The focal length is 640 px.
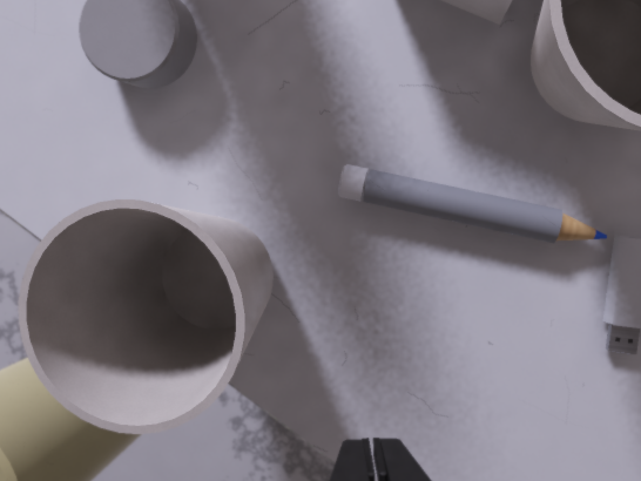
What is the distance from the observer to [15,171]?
319 millimetres

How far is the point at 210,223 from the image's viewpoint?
0.772 feet

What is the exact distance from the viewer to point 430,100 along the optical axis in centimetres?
28.4

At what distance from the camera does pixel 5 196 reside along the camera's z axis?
0.322 m

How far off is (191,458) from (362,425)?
2.518ft

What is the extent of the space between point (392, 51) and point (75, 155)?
0.160m

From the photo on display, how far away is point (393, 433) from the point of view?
0.303 m

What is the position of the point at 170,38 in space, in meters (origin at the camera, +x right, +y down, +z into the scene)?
(-0.064, -0.087, 0.275)

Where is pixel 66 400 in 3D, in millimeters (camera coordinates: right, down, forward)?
(-88, 55, 226)

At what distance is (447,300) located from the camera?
0.292m

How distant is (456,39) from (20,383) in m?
0.298

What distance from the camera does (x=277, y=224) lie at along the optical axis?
30.1 centimetres

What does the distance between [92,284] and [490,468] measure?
19.5 cm

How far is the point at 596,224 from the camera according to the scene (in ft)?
0.913

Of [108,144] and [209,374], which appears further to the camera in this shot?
[108,144]
